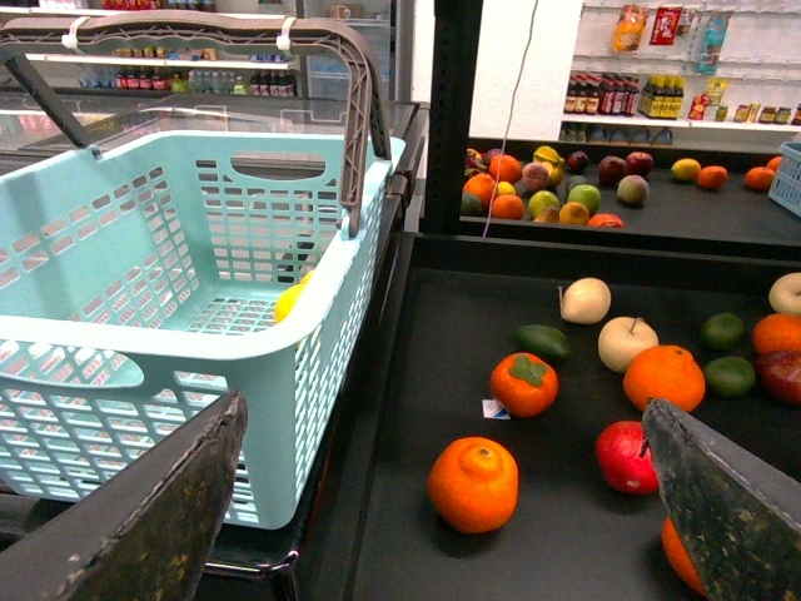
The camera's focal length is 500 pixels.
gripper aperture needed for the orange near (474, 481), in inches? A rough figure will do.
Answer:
4 in
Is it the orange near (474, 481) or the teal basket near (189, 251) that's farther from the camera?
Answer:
the teal basket
